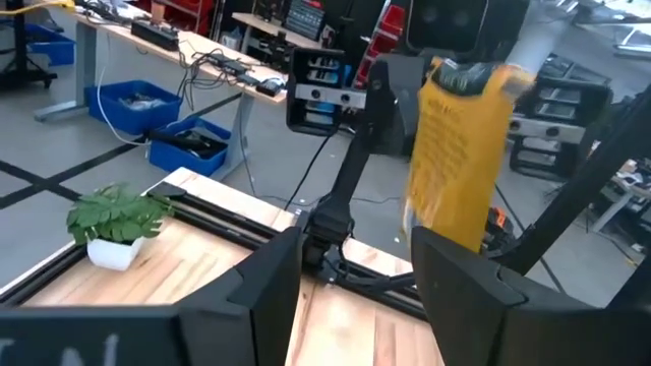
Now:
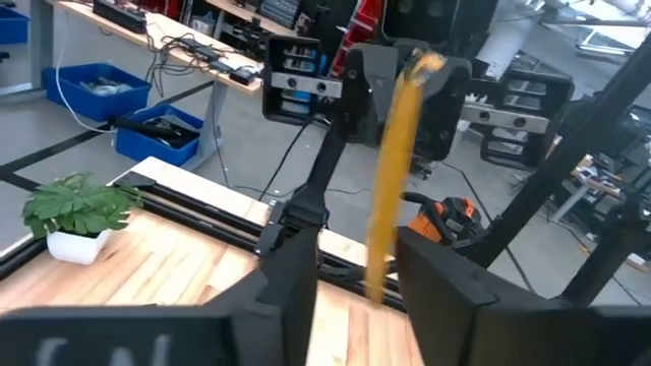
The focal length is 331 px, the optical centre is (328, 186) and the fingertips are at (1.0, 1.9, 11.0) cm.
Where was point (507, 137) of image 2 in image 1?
[538, 147]
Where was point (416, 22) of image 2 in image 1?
[441, 31]
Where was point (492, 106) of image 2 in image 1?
[523, 115]
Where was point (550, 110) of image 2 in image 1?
[586, 118]
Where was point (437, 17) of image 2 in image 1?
[463, 26]
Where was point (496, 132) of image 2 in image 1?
[527, 142]
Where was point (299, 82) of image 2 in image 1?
[323, 94]
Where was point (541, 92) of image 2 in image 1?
[575, 99]
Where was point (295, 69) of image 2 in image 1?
[319, 81]
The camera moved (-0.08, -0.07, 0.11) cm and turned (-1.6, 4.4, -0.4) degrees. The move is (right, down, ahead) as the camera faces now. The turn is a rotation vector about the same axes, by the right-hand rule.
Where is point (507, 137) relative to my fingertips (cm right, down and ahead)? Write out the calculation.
In image 1: (538, 147)
Lens distortion: small
Corrected for the turn = (538, 147) rotated by (1.6, -4.4, 0.4) degrees = (505, 141)
Disparity in y = 141 - 137 = 4 px, too small to triangulate
Depth ≈ 20.8 cm
Right of the camera ≈ 11.4 cm
Down from the camera ≈ -3.1 cm
Offset = (right, down, depth) - fingertips = (11.4, -3.1, 20.8) - (1.0, 1.9, 11.0) = (10.4, -5.0, 9.8) cm
Would the fingertips close on that exact spot? no
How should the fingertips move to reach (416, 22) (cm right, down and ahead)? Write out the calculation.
In image 1: (441, 31)
Lens distortion: small
Corrected for the turn = (441, 31) rotated by (1.6, -4.4, 0.4) degrees = (416, 24)
Disparity in y = 24 - 22 = 2 px, too small to triangulate
Depth ≈ 21.0 cm
Right of the camera ≈ 5.7 cm
Down from the camera ≈ -10.5 cm
Offset = (right, down, depth) - fingertips = (5.7, -10.5, 21.0) - (1.0, 1.9, 11.0) = (4.7, -12.4, 10.0) cm
Would the fingertips close on that exact spot? no
